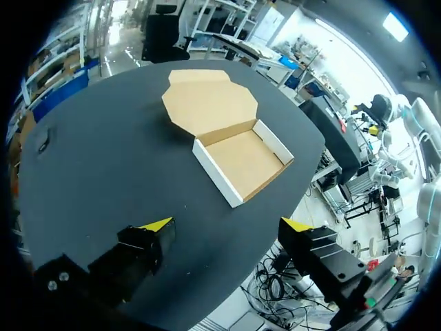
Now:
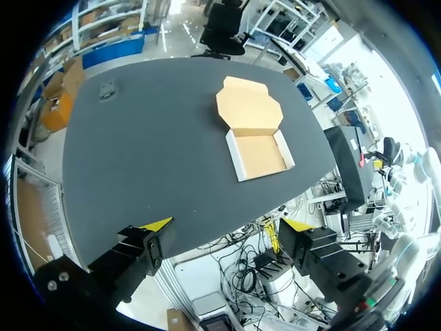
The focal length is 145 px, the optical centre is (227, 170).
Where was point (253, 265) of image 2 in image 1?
[274, 271]
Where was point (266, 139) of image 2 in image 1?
[246, 136]
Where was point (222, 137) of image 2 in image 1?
[188, 152]
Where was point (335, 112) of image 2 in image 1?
[295, 90]
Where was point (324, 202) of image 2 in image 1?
[318, 179]
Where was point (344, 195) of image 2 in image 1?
[336, 166]
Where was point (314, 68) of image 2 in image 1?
[265, 51]
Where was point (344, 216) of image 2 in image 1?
[343, 185]
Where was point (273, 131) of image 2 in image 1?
[252, 123]
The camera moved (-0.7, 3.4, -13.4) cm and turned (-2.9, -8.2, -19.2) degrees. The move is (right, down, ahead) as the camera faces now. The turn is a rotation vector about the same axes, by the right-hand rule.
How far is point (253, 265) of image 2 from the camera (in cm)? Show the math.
In image 1: (274, 271)
Lens distortion: too large to triangulate
Estimated depth ≈ 97.4 cm
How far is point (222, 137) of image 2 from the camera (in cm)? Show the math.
In image 1: (188, 152)
Lens distortion: small
Corrected for the turn = (188, 152) rotated by (2.9, 8.2, 19.2) degrees = (218, 137)
Disparity in x = 218 − 222 = -4 px, too small to triangulate
Estimated depth ≈ 42.3 cm
